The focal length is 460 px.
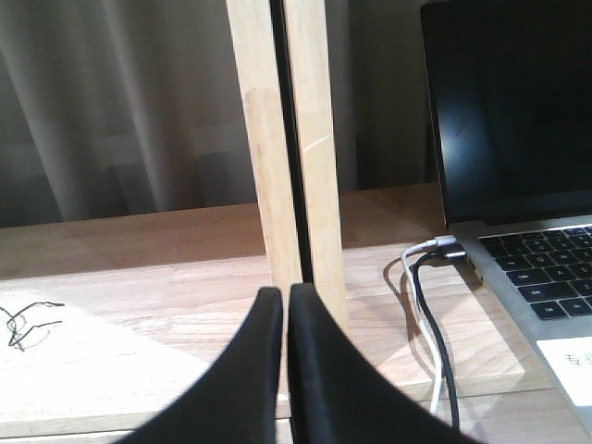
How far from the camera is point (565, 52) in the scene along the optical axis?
0.436 metres

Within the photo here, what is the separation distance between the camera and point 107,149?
64.3cm

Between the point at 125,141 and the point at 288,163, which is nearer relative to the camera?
the point at 288,163

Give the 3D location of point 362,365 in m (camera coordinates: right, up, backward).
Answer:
(0.013, -0.028, -0.080)

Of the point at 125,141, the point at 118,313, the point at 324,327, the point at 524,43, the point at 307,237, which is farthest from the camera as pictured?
the point at 125,141

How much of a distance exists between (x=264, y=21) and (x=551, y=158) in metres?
0.356

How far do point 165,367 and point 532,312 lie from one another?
0.872 ft

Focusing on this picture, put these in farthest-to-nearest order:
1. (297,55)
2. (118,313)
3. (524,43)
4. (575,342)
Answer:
1. (524,43)
2. (118,313)
3. (575,342)
4. (297,55)

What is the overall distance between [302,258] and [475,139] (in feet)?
0.856

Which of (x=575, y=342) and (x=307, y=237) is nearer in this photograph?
(x=307, y=237)

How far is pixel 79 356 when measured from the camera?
35.9 cm

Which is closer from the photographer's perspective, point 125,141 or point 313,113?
point 313,113

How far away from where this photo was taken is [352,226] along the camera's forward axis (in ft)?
1.608

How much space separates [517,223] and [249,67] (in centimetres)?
32.9

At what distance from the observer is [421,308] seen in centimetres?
34.8

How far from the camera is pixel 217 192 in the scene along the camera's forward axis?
68.1 cm

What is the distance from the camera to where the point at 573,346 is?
29.6cm

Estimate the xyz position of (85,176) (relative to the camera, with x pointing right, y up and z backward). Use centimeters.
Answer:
(-28.0, 3.8, -64.9)

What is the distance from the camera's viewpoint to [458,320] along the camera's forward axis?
346 mm

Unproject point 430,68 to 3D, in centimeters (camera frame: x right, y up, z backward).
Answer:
(14.0, 12.9, -44.2)

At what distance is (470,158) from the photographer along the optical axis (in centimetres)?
44.0

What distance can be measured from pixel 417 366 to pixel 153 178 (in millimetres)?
459

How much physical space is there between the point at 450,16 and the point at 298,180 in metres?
0.295
